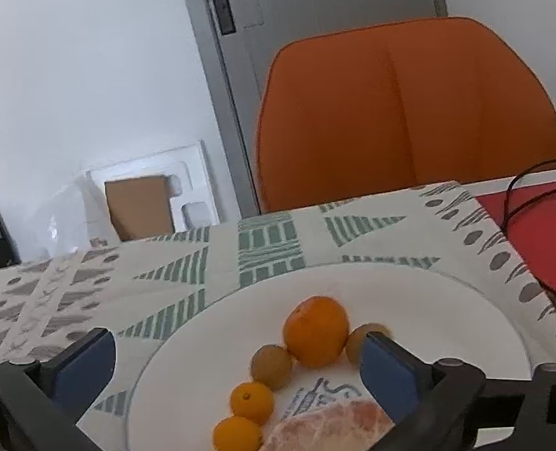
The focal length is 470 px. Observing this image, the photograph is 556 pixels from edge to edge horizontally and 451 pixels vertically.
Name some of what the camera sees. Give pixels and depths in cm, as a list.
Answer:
- tangerine (316, 331): 26.4 cm
- orange chair (405, 109): 71.4 cm
- white plate (444, 312): 26.2 cm

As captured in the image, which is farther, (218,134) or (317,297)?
(218,134)

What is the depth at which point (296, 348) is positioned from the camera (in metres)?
0.27

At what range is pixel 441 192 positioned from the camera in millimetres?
463

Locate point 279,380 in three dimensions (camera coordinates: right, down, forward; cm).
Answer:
(0.2, 8.7, 25.8)

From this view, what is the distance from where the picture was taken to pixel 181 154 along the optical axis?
167.1 cm

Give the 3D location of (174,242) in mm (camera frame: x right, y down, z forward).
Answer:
(-107, 18, 487)

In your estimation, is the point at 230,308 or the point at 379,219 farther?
the point at 379,219

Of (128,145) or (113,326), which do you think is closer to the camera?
(113,326)

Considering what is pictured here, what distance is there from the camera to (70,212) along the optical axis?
1575 millimetres

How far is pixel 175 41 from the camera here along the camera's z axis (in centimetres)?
151.9

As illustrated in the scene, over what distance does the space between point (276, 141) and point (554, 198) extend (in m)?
0.38

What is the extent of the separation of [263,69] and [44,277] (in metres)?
1.26

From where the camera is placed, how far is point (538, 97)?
2.042 ft

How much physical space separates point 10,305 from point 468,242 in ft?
1.43

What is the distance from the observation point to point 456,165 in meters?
0.70

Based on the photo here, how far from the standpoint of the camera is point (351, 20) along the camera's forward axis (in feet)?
4.94

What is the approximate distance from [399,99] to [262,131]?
22.8 cm
